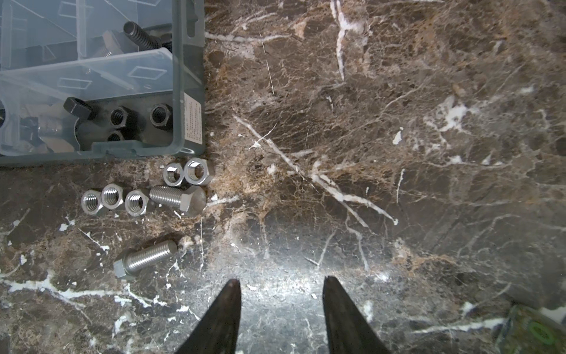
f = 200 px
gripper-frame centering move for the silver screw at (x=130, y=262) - 13.8 cm left / 6.1 cm down
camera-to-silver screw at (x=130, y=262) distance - 18.2 cm
